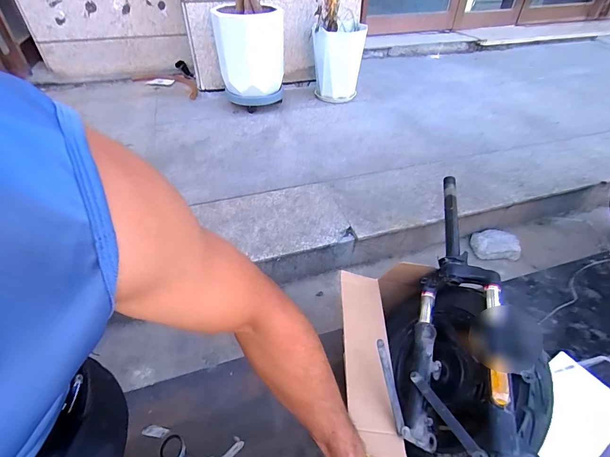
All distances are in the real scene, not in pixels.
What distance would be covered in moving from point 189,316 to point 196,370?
26.35 inches

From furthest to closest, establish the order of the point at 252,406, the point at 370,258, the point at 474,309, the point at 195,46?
the point at 195,46 > the point at 370,258 > the point at 252,406 > the point at 474,309

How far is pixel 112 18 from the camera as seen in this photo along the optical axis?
1.747 meters

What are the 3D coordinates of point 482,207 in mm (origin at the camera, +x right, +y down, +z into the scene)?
(616, -73, 1133)

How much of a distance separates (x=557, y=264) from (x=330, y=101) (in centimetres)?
124.9

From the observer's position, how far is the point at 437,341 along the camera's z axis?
71.7cm

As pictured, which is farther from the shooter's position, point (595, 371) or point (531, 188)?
point (531, 188)

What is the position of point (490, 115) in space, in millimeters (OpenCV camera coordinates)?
(910, -556, 1602)

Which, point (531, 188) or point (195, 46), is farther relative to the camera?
point (195, 46)

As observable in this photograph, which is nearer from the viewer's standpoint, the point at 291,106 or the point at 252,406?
the point at 252,406

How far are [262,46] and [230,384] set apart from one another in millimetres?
1323

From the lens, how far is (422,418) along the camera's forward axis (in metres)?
0.546

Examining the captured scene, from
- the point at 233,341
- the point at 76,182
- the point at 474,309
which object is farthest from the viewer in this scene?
the point at 233,341

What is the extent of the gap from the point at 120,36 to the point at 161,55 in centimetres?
21.7

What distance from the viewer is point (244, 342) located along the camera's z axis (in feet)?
1.314

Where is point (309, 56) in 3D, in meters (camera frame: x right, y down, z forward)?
(0.026, -0.936, 1.773)

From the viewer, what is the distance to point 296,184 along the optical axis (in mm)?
1202

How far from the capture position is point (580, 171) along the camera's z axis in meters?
1.311

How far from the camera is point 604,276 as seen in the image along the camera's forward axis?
1100mm

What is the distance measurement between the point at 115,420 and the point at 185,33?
1.986m

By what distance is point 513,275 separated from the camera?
109.2 cm

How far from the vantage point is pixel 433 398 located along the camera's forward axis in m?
0.551

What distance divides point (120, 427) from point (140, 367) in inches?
19.04
